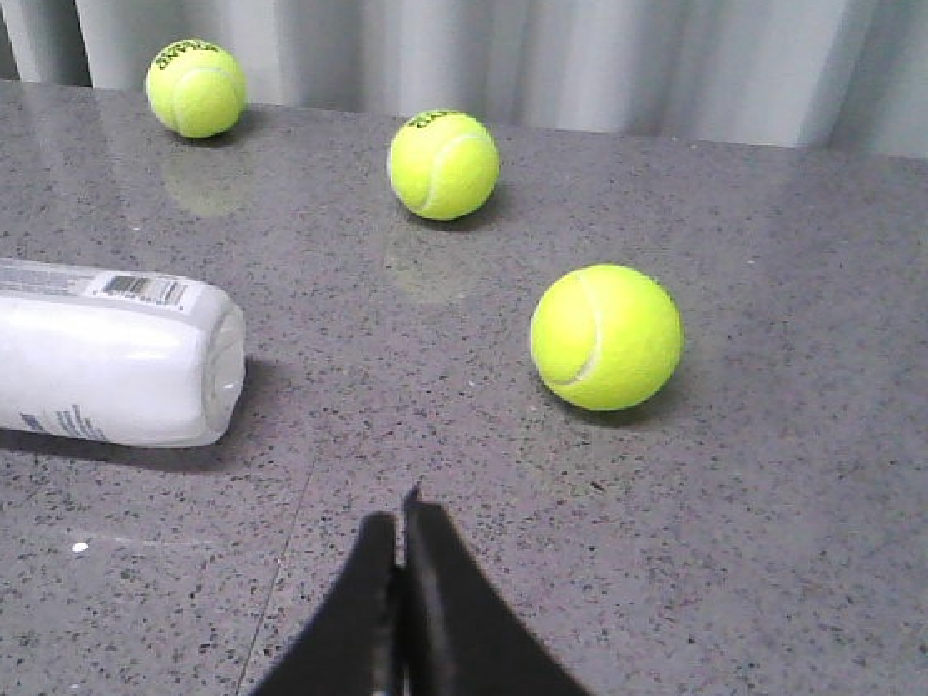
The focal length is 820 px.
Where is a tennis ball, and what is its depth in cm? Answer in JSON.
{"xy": [604, 330], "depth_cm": 35.2}
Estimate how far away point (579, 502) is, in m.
0.344
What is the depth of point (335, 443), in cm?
36.8
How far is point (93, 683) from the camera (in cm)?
27.9
